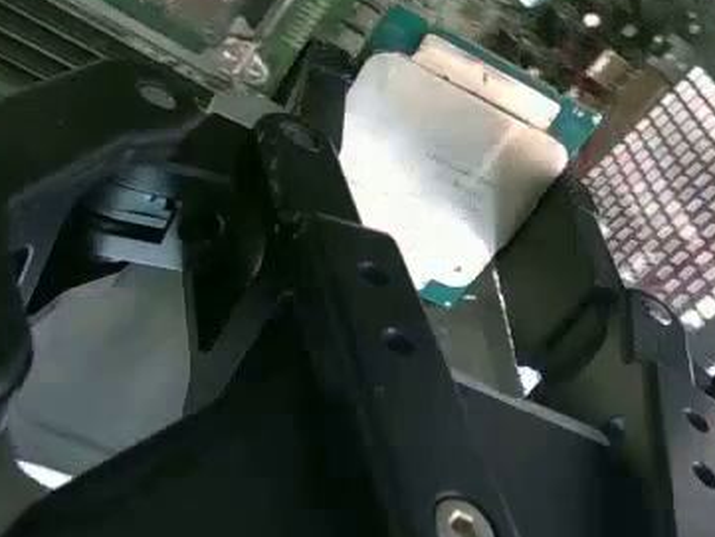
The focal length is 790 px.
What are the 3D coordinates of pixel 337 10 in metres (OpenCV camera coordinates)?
(-0.007, -0.095, 0.283)

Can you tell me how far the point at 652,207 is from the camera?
9.92 inches

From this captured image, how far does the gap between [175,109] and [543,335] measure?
0.073 metres

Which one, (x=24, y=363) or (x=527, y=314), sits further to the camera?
(x=527, y=314)

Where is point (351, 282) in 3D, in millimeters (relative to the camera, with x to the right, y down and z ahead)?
(-1, 1, 86)

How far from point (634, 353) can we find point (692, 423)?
1.3 cm

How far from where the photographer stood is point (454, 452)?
7.2 centimetres

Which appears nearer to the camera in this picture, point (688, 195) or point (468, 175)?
point (468, 175)

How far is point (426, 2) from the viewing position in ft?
0.926

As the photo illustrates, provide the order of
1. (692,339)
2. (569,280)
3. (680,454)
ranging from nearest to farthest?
(680,454)
(569,280)
(692,339)

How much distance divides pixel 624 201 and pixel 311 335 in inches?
8.17

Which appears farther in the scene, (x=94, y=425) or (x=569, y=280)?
(x=94, y=425)

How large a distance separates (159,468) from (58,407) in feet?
0.569

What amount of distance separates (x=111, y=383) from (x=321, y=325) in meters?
0.182

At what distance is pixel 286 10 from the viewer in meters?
0.278

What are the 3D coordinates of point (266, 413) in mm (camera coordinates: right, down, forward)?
(-9, 14, 79)

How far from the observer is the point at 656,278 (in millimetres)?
237

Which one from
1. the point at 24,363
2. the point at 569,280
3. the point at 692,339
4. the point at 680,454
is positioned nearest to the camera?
the point at 24,363

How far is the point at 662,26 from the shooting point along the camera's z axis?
0.279 metres

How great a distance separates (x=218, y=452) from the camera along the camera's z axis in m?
0.072

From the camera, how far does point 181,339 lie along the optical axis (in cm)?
28.1

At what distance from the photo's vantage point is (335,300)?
8.3cm
